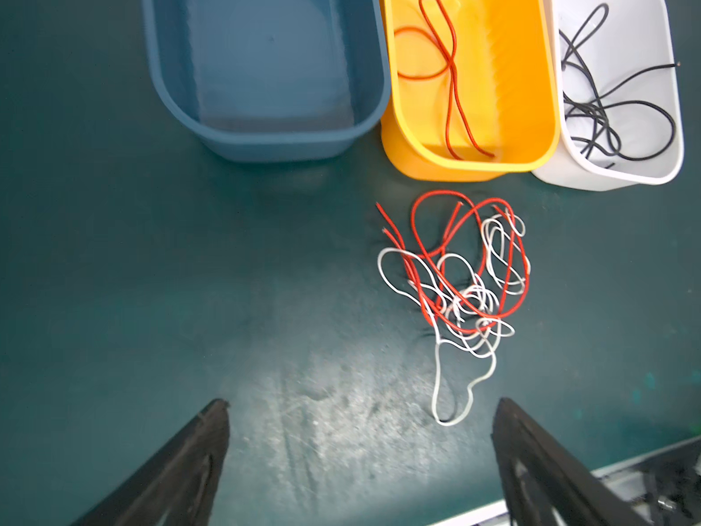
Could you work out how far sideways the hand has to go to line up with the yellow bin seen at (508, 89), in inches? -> 6.3 to the right
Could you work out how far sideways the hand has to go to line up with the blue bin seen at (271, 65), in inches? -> 3.2 to the left
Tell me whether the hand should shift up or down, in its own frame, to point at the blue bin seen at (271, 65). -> up
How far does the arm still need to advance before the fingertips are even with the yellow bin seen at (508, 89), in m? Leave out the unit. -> 0.296
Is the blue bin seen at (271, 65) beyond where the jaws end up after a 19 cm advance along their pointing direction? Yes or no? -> yes
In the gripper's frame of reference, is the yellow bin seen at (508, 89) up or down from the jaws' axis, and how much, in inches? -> 3.5 up
